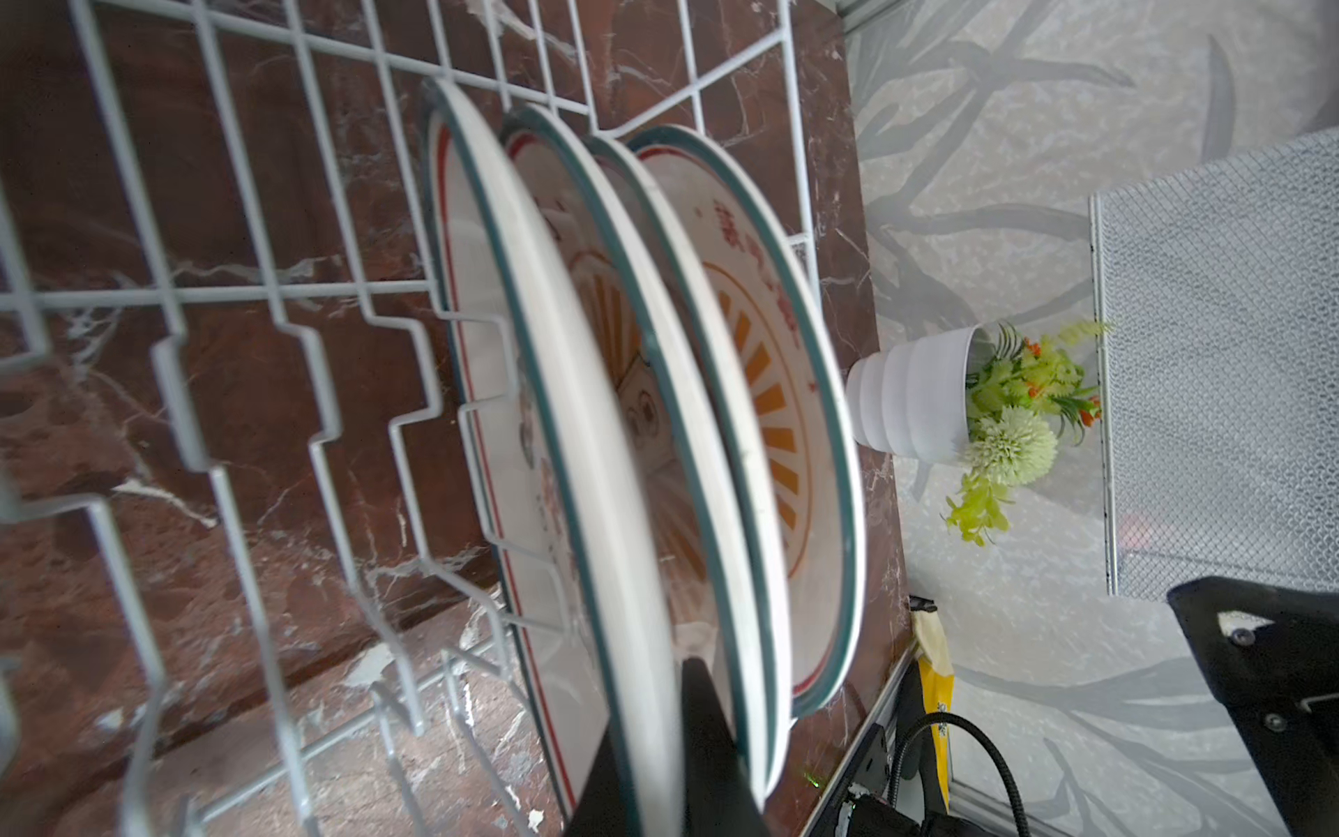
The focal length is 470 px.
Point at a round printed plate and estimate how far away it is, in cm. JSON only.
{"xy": [834, 527], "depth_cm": 10.2}
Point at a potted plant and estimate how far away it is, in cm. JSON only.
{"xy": [978, 402], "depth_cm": 41.6}
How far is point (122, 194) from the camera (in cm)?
14.9
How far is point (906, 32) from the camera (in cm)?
53.7
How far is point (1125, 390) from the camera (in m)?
0.479
